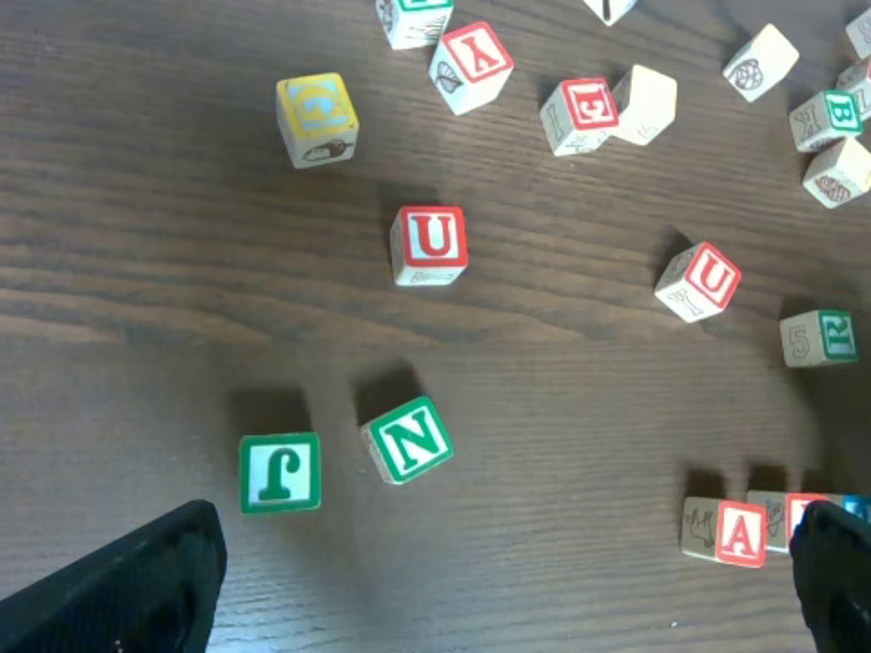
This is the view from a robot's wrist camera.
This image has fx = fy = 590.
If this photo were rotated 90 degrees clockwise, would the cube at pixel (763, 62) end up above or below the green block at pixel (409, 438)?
Below.
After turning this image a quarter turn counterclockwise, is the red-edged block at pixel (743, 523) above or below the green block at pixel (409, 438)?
Above.
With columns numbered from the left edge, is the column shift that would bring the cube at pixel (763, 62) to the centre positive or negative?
Negative.
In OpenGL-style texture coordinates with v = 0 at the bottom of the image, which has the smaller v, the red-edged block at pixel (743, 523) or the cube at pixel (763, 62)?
The red-edged block.
